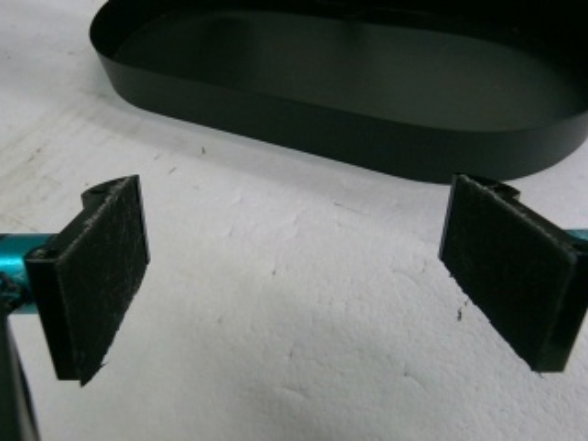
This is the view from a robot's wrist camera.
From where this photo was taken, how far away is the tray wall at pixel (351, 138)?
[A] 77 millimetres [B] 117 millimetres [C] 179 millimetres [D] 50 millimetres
[C] 179 millimetres
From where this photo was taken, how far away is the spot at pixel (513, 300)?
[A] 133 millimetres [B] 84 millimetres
[B] 84 millimetres
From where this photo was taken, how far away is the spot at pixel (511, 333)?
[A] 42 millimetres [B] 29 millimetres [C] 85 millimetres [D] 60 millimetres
[C] 85 millimetres
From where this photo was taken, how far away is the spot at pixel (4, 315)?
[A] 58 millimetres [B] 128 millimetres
[A] 58 millimetres
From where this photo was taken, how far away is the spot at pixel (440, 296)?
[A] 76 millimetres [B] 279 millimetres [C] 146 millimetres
[C] 146 millimetres
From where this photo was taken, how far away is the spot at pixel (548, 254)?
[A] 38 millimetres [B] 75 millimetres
[B] 75 millimetres
